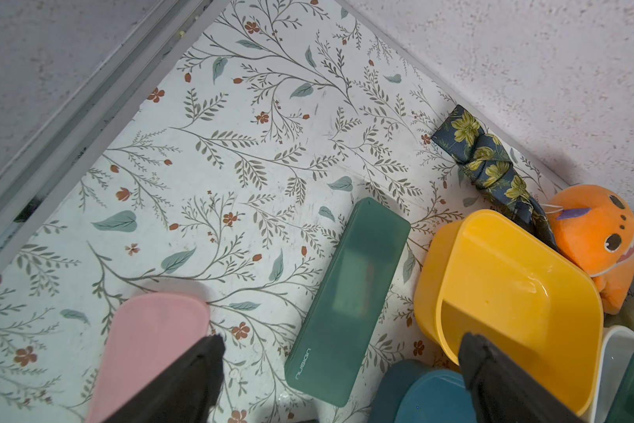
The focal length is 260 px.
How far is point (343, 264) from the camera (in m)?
0.286
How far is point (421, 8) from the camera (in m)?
0.347
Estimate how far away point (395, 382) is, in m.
0.268
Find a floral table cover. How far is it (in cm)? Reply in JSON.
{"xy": [290, 119], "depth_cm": 31.1}
